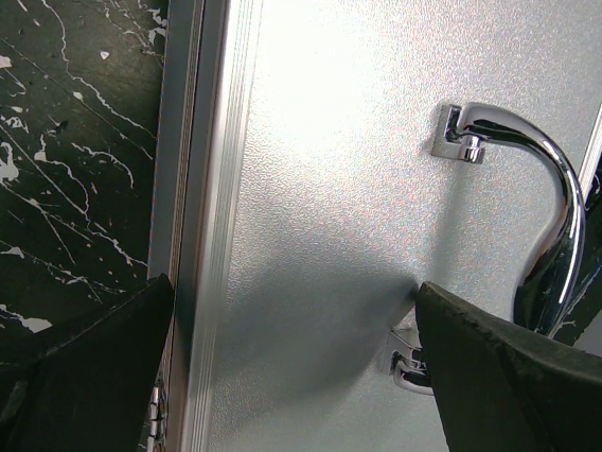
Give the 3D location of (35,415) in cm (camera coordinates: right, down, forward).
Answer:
(-4.7, 3.4, 7.2)

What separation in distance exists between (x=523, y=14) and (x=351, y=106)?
67mm

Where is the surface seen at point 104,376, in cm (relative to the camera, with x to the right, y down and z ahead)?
(-4.7, 3.6, 9.7)

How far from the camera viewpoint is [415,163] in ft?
0.435

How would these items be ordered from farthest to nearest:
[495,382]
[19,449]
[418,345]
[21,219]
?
[21,219] > [418,345] > [495,382] > [19,449]

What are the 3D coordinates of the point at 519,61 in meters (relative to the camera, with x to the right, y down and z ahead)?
(0.072, -0.054, 0.137)

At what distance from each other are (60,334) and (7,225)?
0.182m

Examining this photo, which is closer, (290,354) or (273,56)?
(273,56)

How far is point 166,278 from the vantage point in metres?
0.144

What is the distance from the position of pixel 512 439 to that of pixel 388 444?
0.096 m

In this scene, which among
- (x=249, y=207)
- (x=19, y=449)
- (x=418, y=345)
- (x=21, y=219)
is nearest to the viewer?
(x=19, y=449)

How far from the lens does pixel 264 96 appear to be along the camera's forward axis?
0.354ft

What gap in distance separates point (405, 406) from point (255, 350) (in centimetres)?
7.1

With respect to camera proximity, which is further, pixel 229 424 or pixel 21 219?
pixel 21 219

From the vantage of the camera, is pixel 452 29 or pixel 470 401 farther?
pixel 452 29

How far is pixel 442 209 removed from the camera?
0.141m

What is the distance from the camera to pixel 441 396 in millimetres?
120

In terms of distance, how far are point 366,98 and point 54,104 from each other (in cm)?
18.9

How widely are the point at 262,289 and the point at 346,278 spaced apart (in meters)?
0.028

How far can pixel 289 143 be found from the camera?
115 mm

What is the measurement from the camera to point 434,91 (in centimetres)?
12.8

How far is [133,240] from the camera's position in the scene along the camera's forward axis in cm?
26.1

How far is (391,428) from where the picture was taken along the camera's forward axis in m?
0.163
